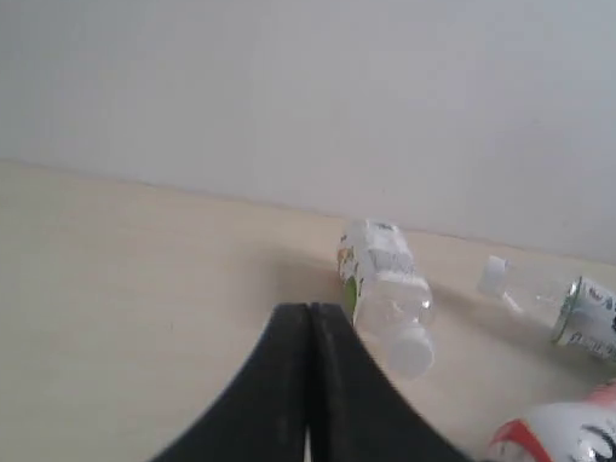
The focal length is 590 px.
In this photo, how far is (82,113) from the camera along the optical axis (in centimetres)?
62.9

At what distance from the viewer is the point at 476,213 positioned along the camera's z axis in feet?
2.46

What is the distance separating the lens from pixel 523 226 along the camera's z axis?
766 mm

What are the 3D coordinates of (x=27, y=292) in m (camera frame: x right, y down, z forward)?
(-0.218, 0.047, 0.472)

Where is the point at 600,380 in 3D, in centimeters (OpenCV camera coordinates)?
(26.5, 13.4, 55.5)

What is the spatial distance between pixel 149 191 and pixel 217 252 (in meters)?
0.14

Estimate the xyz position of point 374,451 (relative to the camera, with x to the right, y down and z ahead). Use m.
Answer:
(0.008, 0.025, 0.071)

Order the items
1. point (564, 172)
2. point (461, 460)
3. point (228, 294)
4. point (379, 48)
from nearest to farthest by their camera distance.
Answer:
point (461, 460)
point (228, 294)
point (379, 48)
point (564, 172)

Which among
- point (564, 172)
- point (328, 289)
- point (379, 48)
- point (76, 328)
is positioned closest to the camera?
point (76, 328)

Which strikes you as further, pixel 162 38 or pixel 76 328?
pixel 162 38

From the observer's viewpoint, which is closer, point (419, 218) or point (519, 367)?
point (519, 367)

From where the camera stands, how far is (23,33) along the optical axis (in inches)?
22.90

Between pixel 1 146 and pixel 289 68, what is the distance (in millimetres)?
319

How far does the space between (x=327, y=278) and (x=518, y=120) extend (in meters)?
0.30

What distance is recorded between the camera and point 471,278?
0.67 meters

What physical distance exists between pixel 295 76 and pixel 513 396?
0.38 meters

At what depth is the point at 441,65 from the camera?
2.121 ft

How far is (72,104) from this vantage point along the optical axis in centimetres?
62.4

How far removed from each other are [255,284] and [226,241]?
7.9 cm

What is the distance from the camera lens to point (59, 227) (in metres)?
0.56

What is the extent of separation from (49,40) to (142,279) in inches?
10.56

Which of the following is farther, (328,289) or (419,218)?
(419,218)

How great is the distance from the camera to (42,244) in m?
0.53
